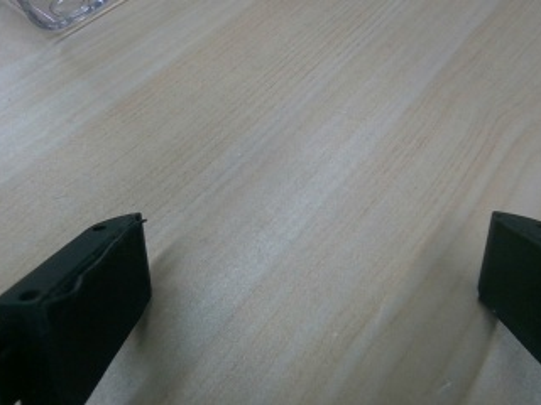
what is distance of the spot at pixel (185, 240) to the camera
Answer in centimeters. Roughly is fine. ~12 centimeters
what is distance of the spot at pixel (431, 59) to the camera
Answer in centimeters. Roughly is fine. ~15 centimeters
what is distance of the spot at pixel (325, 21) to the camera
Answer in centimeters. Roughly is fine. ~16 centimeters
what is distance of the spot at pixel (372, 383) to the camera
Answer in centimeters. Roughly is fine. ~9 centimeters
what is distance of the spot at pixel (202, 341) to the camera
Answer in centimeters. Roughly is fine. ~10 centimeters
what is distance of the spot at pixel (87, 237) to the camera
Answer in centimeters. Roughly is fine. ~8 centimeters
